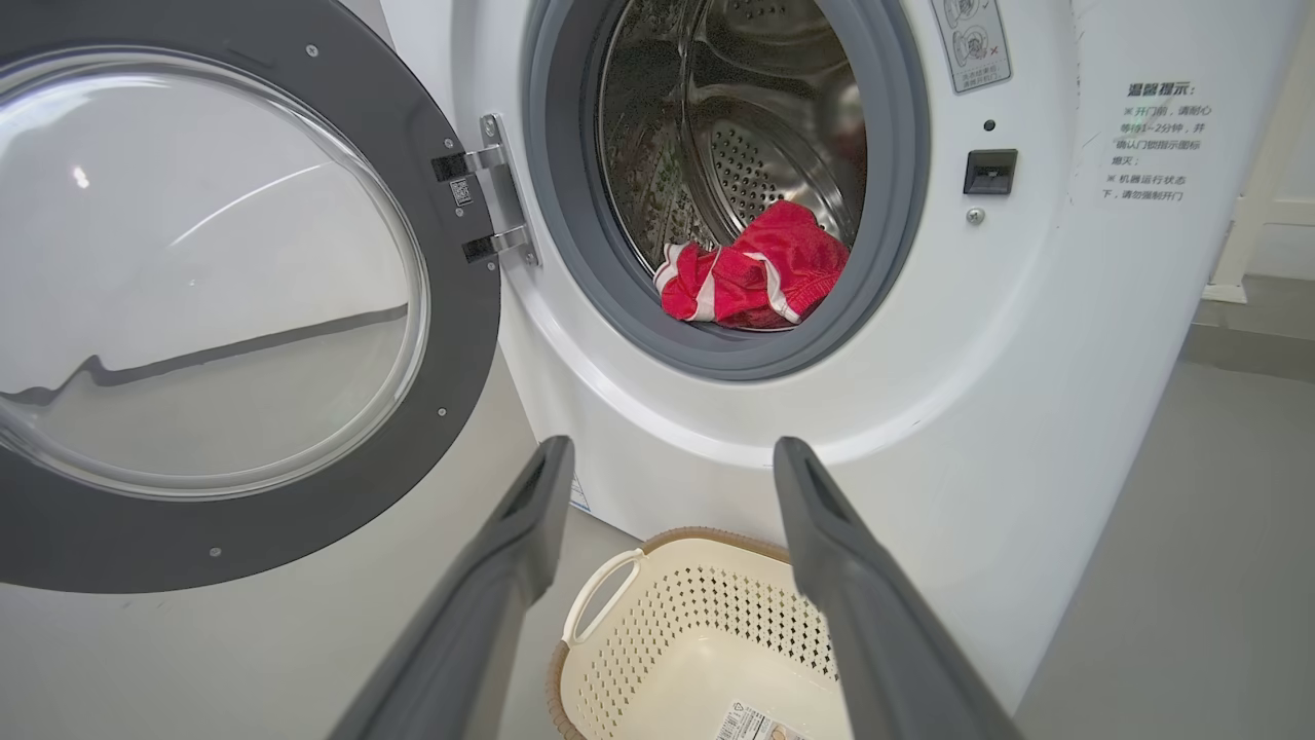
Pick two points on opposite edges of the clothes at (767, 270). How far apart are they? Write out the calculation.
Real size ≈ 17.1 cm
Edges: (666, 312), (839, 241)
Apparent size = √((839 − 666)² + (312 − 241)²) = 187 px
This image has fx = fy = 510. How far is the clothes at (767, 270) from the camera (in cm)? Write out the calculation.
Distance = focal length × real size / apparent size = 510 × 17.1 / 187 = 46.6 cm
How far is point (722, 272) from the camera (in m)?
0.47
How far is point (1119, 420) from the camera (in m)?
0.26
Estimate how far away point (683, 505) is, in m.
0.55
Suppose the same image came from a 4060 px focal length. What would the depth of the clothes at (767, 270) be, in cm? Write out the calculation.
Distance = focal length × real size / apparent size = 4060 × 17.1 / 187 = 371.3 cm
